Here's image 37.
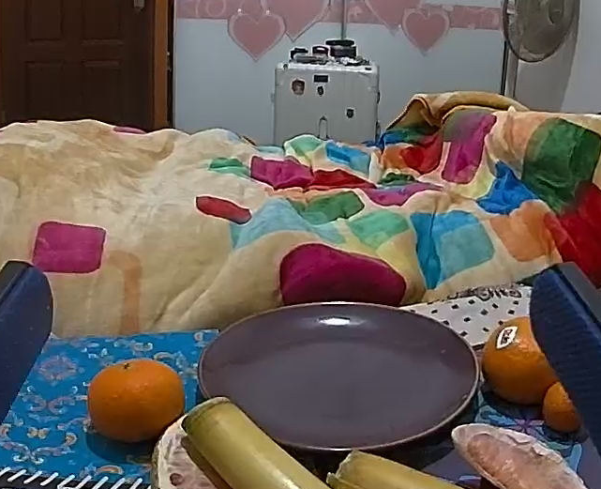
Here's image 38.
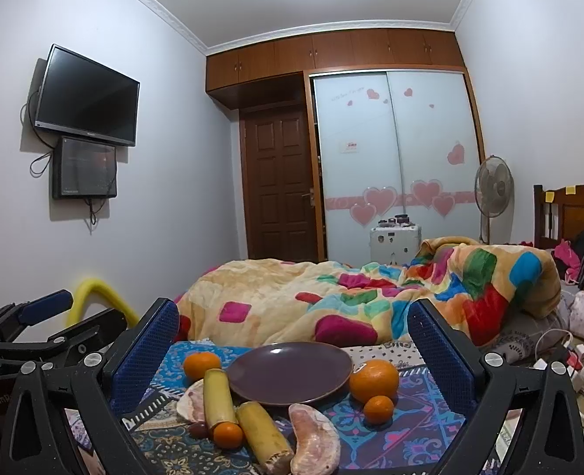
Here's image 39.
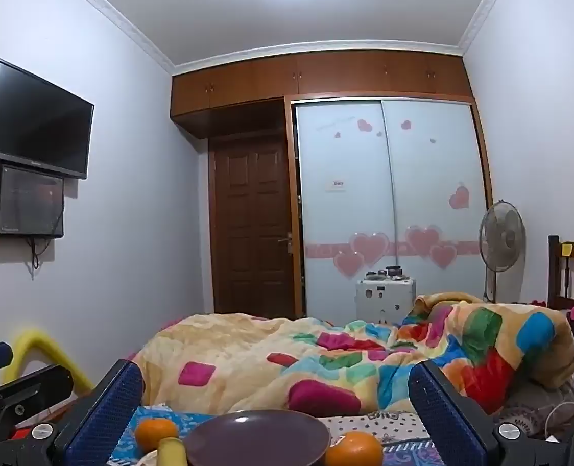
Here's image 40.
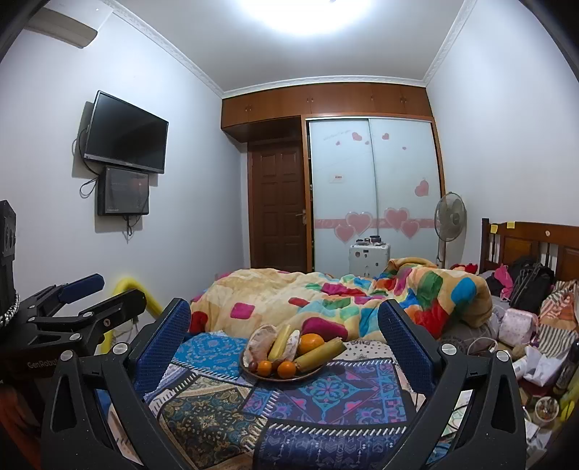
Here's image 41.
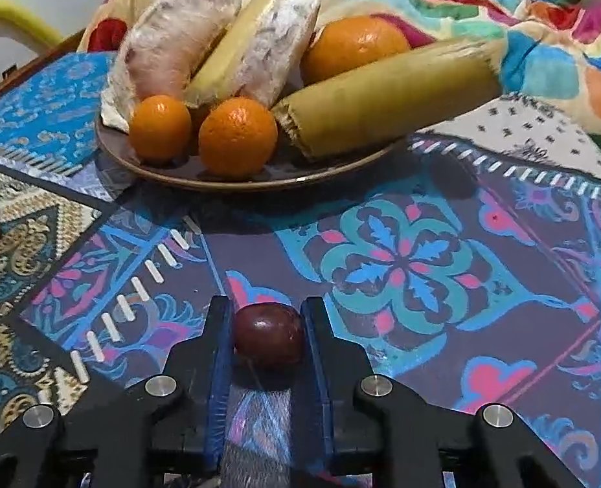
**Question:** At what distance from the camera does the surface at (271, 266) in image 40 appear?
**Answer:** 122.8 in

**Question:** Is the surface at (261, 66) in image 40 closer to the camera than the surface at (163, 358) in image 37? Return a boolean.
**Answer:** False

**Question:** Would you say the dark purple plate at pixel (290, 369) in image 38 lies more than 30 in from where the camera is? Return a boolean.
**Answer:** False

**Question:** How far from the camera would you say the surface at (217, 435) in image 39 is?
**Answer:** 14.7 in

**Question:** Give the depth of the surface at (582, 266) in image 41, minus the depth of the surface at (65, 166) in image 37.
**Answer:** -26.2 in

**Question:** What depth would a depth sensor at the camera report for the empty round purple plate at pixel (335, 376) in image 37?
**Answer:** 16.5 in

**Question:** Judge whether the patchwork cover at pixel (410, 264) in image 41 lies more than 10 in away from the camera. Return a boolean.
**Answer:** False

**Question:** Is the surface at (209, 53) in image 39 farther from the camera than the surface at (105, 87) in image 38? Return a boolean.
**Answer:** True

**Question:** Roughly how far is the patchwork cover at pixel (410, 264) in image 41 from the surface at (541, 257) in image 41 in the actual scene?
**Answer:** 2.7 in

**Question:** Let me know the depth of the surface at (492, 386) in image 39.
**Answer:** 20.8 in

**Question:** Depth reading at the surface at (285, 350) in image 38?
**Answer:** 18.3 in

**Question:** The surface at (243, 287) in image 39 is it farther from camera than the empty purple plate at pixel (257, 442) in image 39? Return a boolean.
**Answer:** True

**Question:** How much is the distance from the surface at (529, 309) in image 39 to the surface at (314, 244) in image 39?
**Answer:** 69.7 in

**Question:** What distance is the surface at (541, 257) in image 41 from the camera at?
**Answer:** 6.5 in

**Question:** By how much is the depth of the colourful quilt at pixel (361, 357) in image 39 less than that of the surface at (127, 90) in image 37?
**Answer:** 73.0 in

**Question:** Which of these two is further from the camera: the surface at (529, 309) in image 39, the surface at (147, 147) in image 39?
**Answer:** The surface at (147, 147) in image 39

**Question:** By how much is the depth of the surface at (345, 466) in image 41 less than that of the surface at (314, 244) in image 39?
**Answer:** 87.9 in

